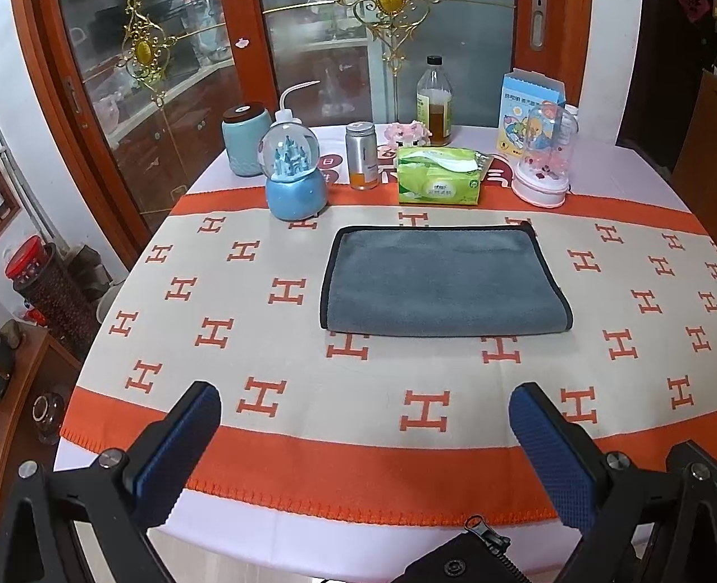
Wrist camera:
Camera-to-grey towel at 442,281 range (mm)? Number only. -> 418
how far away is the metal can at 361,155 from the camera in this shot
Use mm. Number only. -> 542
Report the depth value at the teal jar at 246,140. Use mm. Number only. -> 600
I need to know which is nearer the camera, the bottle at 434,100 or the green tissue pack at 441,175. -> green tissue pack
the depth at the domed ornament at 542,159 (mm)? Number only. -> 483
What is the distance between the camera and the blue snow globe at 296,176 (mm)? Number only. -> 497
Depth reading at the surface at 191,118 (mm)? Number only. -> 863
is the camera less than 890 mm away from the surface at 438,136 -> yes
